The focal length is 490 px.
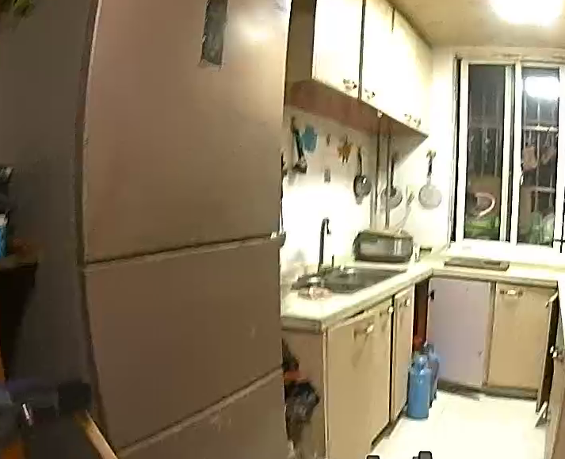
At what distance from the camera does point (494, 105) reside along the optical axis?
10.393 feet

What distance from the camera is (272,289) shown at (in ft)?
4.021

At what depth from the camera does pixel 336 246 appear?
2918 mm

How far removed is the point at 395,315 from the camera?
228.8cm

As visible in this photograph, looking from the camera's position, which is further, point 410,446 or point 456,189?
point 456,189

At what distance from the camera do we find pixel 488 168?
322.8cm

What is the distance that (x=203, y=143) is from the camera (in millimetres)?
999

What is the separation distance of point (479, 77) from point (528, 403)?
2.283m

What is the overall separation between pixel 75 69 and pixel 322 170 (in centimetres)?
208.8

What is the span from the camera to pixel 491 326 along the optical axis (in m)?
2.660

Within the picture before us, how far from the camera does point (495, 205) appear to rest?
126.59 inches

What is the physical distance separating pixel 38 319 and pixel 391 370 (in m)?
1.794

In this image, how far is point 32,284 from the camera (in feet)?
3.036

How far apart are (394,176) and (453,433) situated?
72.59 inches

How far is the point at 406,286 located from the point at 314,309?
2.895ft

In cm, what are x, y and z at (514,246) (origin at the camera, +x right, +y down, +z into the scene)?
(159.4, 7.4, 311.7)

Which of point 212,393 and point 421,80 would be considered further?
point 421,80

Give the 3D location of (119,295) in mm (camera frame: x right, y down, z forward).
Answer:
(-296, 104, 840)

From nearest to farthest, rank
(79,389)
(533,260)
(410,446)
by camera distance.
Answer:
(79,389) < (410,446) < (533,260)

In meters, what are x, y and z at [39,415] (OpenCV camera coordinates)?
(-0.114, 0.074, 0.190)

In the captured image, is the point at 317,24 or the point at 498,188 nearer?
the point at 317,24

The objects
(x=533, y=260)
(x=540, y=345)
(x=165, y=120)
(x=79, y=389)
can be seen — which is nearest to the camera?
(x=79, y=389)

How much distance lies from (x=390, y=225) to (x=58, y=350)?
283.2 cm
